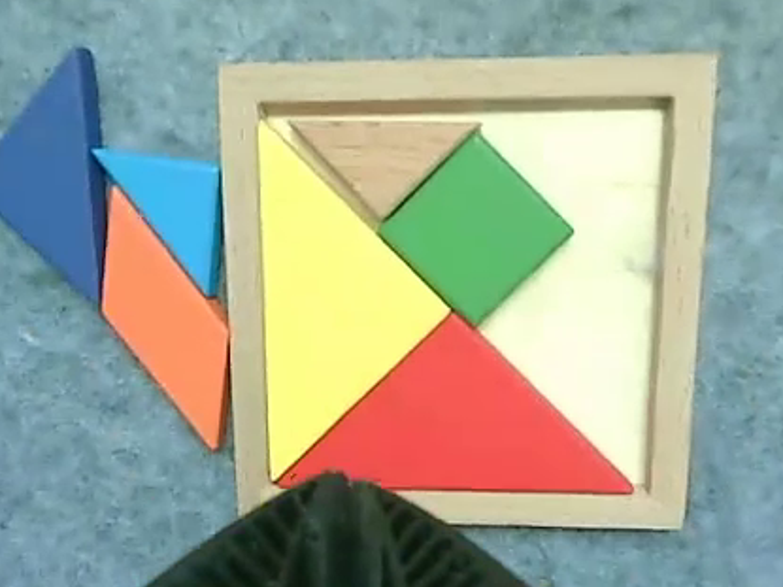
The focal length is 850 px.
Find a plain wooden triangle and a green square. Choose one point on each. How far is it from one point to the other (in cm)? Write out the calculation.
Plain wooden triangle: at (383, 159), depth: about 21.1 cm
Green square: at (476, 229), depth: about 21.1 cm
Offset in the image plane: about 2.9 cm
Depth offset = 21.1 - 21.1 = 0.0 cm
Distance = sqrt(offset in the image plane^2 + depth offset^2) = sqrt(2.9^2 + 0.0^2) = 2.9 cm
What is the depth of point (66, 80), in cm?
21.6
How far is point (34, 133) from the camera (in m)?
0.220
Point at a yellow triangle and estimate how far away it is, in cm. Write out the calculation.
Position in the image: (349, 310)
Opposite edges: (265, 301), (435, 295)
Apparent span = sqrt((435 - 265)^2 + (301 - 295)^2) = 170 px
Real span: about 4.5 cm
Distance = focal length * real span / apparent span = 850 * 4.5 / 170 = 22.5 cm
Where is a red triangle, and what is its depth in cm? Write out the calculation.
Position in the image: (453, 418)
Opposite edges: (455, 488), (458, 317)
Apparent span = sqrt((458 - 455)^2 + (488 - 317)^2) = 171 px
Real span: about 4.6 cm
Distance = focal length * real span / apparent span = 850 * 4.6 / 171 = 22.9 cm
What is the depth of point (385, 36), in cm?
21.5
